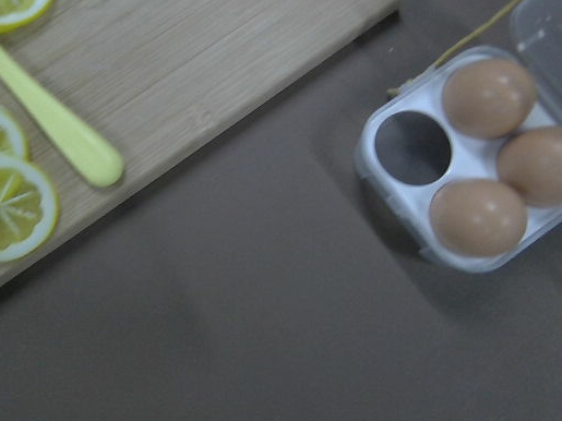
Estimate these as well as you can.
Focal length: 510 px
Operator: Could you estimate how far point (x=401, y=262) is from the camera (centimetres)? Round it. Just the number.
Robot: 30
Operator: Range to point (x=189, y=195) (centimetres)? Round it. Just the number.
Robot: 29
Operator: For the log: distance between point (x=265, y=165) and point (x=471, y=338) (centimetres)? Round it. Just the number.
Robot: 15
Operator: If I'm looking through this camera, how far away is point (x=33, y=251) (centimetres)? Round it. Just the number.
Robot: 27
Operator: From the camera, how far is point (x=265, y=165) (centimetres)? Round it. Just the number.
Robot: 30
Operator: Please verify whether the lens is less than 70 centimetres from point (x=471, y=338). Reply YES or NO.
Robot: YES
